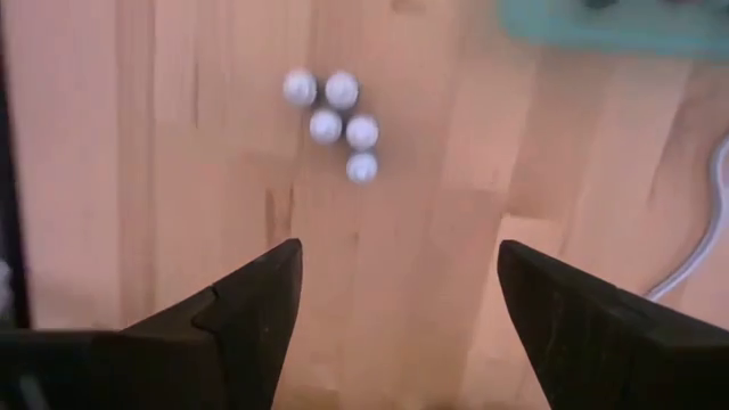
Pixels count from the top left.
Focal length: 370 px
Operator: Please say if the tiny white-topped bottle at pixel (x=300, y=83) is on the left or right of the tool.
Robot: left
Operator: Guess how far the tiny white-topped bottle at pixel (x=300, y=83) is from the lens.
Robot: 7.4 inches
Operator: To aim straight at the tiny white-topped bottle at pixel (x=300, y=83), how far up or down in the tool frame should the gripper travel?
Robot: up by 1.9 inches
